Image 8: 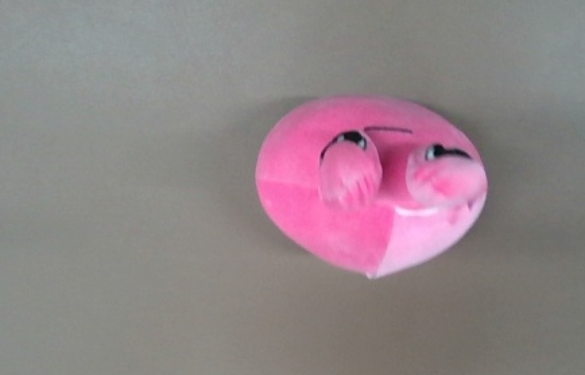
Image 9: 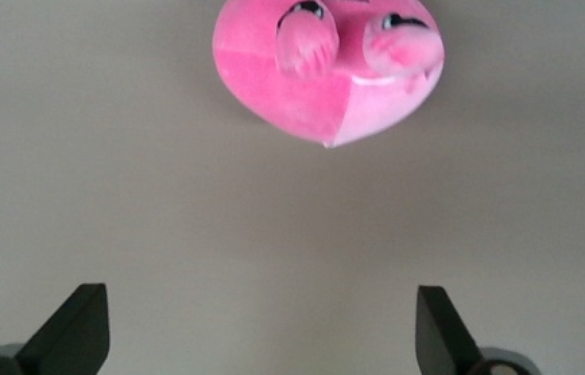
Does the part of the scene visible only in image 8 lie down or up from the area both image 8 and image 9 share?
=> up
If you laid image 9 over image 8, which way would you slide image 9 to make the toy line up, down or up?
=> down
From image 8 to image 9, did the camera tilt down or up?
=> down
